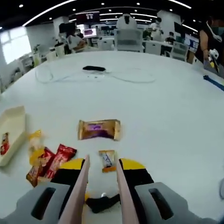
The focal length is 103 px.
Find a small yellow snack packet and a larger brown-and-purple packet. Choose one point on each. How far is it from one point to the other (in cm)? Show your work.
Small yellow snack packet: at (107, 159), depth ≈ 16.0 cm
Larger brown-and-purple packet: at (99, 130), depth ≈ 18.9 cm
Difference across the image ≈ 4.9 cm
Depth difference = 18.9 - 16.0 = 2.9 cm
Straight-line distance = √(difference across the image² + depth difference²) = √(4.9² + 2.9²) = 5.7 cm
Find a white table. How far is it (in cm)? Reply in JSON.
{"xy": [173, 112], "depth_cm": 22.1}
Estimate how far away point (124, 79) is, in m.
0.363
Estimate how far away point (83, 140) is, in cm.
19.3
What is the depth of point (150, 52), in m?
1.962
